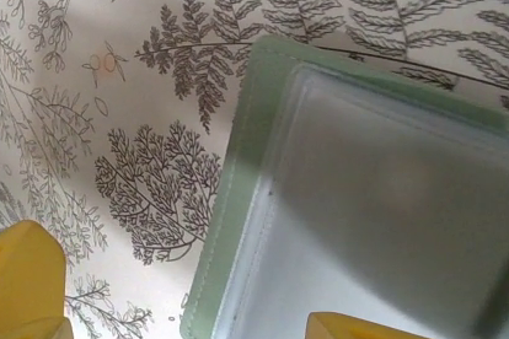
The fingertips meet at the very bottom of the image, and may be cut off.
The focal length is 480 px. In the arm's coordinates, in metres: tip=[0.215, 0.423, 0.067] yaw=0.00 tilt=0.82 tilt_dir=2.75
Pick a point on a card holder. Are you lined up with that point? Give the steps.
Card holder: pixel (378, 203)
Where the gripper would land if lowered straight down: (306, 270)
Offset right in the image ≈ 0.018 m
Offset up in the image ≈ 0.022 m
Image right, in the arm's axes = (cos(yaw), sin(yaw)) = (cos(0.00), sin(0.00)) = (1.000, 0.000)
Image up, in the arm's axes = (-sin(yaw), cos(yaw)) = (0.000, 1.000)
Move = offset right × image right + offset up × image up = 0.018 × (1.000, 0.000) + 0.022 × (0.000, 1.000) = (0.018, 0.022) m
Target = tip + move = (0.215, 0.423) + (0.018, 0.022) = (0.233, 0.445) m
Length of the move = √(0.018² + 0.022²) = 0.028 m
Lined up (within 0.02 m)? 0.028 ≥ 0.02, so no
